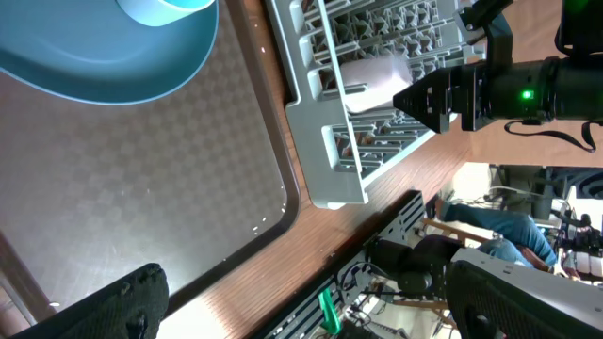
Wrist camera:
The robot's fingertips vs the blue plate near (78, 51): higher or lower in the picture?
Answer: lower
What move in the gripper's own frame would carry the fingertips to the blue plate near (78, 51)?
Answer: left by 19.6 centimeters / up by 4.9 centimeters / forward by 21.1 centimeters
